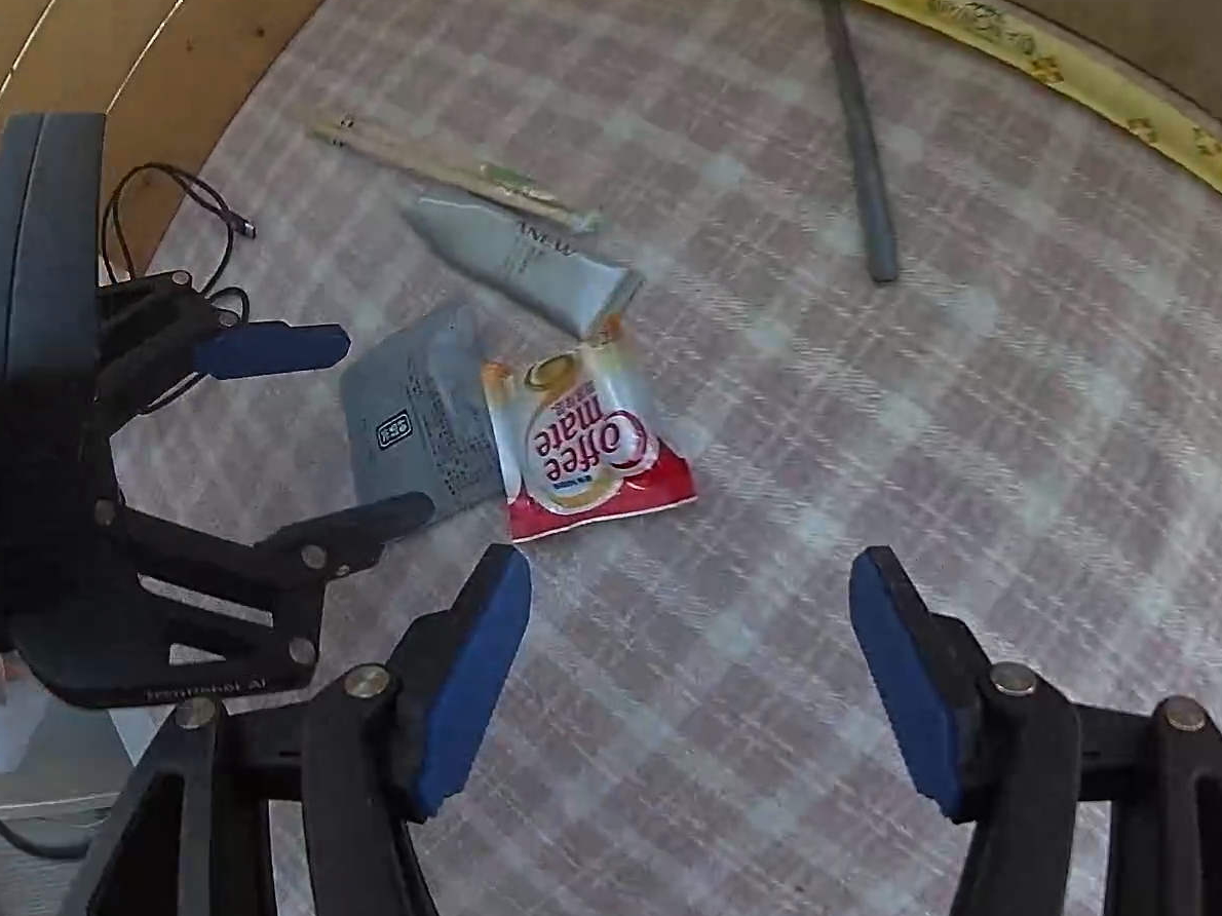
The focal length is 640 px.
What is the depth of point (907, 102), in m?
0.194
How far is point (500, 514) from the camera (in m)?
0.198
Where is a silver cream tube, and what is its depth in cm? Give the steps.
Location: (563, 282)
Edges: (499, 290), (530, 223)
Span in pixels = √((530 - 499)² + (290 - 223)²) = 74 px
Actual span ≈ 2.6 cm
Distance from the camera = focal length × actual span / span in pixels = 640 × 2.6 / 74 = 22.5 cm
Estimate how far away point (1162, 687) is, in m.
0.134
